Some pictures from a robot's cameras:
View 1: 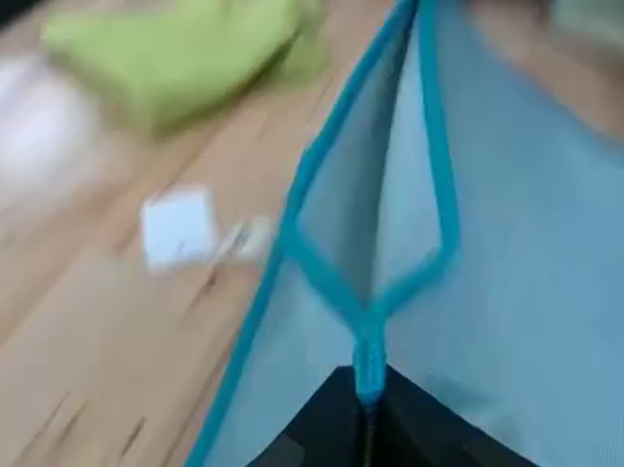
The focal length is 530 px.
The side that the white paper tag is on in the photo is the left.
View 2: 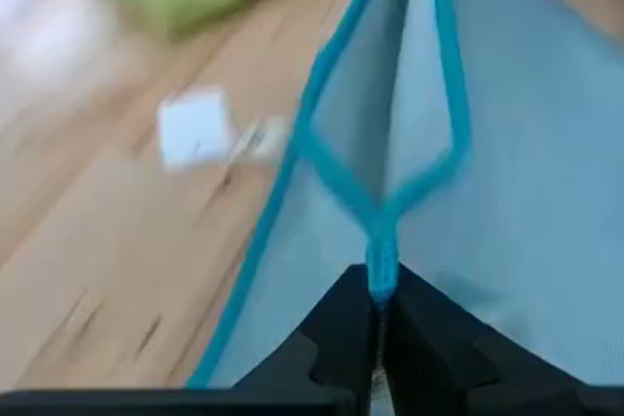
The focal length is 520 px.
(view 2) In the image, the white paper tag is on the left.
